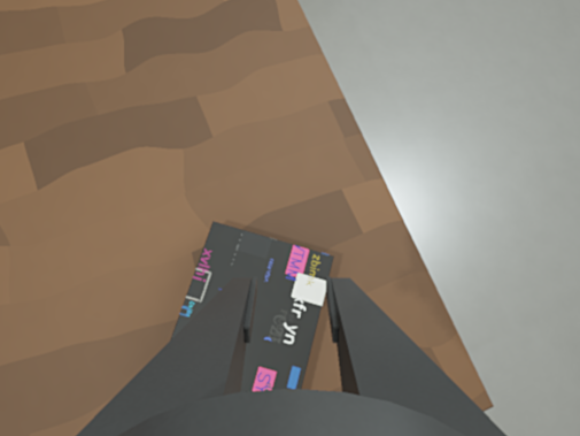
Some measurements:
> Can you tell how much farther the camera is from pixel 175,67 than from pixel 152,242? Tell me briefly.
Looks like 0.063 m.
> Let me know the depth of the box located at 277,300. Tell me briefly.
Estimated at 0.358 m.
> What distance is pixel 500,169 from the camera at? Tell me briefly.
1.316 m.
